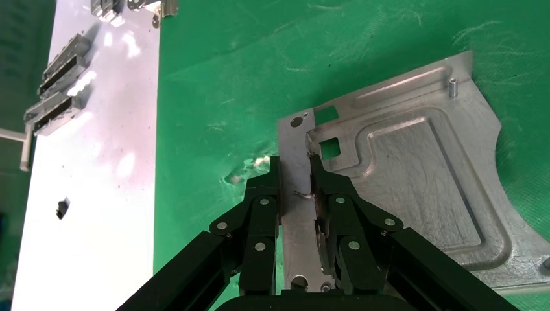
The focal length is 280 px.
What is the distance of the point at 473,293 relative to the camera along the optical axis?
79 mm
